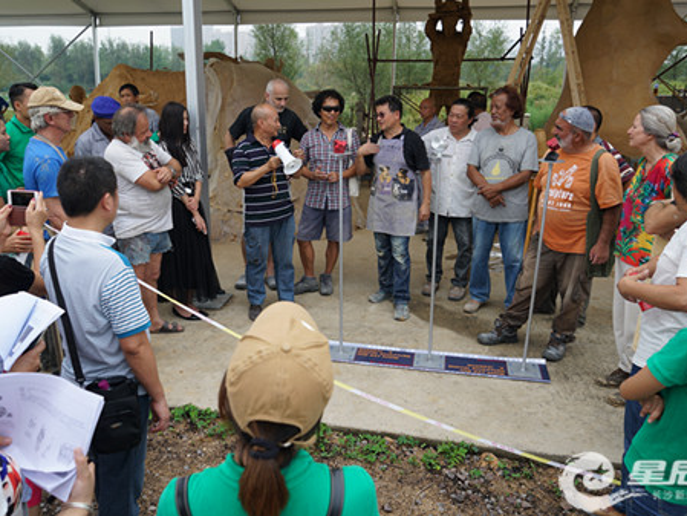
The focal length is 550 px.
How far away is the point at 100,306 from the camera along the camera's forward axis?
188cm

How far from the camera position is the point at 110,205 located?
6.49 feet

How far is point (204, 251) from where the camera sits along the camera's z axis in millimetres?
4661

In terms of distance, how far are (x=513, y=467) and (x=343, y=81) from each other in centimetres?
1933

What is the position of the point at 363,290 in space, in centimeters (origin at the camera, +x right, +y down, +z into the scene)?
(19, 32, 542)

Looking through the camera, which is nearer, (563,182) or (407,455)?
(407,455)

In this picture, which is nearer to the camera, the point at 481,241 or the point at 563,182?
the point at 563,182

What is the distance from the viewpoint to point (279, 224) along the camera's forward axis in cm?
453

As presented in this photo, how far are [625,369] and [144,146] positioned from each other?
3543 millimetres

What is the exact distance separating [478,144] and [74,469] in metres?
4.04

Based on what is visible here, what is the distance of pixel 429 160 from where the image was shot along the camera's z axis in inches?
187

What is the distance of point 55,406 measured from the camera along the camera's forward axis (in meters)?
1.38

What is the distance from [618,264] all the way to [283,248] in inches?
96.9

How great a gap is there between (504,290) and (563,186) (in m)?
1.78

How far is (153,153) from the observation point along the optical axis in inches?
153

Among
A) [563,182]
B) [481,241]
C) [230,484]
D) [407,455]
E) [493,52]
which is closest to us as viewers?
[230,484]

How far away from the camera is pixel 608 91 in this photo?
20.7ft

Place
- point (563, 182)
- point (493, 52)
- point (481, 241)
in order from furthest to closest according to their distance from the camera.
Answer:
1. point (493, 52)
2. point (481, 241)
3. point (563, 182)

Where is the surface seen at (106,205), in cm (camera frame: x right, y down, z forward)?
(-87, -19, 195)

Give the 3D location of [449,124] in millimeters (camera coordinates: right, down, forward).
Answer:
(949, -1204, 5009)

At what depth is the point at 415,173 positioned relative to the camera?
15.4ft

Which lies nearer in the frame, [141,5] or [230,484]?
[230,484]

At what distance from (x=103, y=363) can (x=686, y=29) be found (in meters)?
6.85
